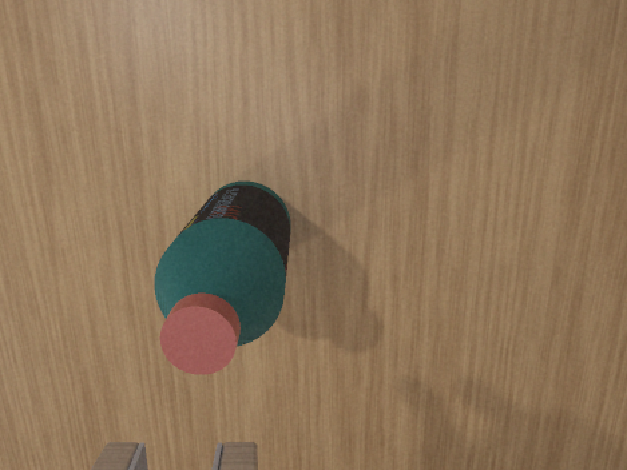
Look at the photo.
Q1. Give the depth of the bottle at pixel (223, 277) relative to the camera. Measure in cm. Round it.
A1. About 22 cm.

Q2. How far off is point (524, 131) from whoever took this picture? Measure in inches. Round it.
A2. About 14 in.

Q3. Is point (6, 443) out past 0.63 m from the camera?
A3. No.

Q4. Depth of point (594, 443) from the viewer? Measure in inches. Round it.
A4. About 16 in.

